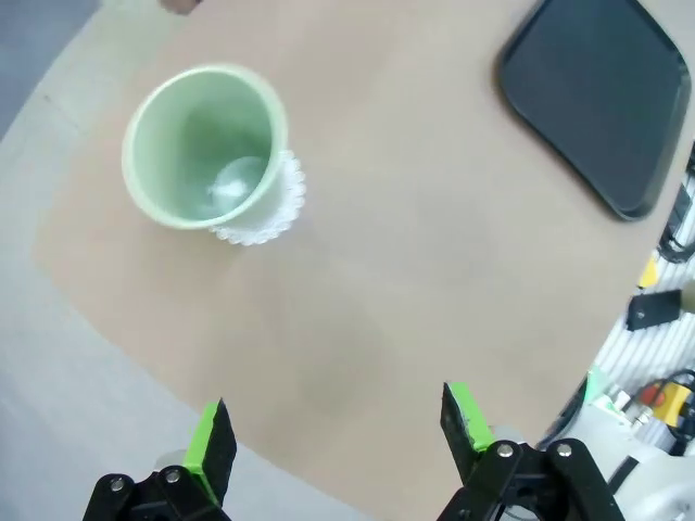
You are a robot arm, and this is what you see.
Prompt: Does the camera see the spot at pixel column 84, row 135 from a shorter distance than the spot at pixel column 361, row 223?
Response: no

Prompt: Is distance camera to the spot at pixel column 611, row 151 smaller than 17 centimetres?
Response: no

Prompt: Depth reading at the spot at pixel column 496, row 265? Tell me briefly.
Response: Its depth is about 36.5 centimetres.

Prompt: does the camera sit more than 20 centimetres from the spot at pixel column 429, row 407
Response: yes

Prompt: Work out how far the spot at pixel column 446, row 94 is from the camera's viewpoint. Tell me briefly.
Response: About 35.4 centimetres from the camera.

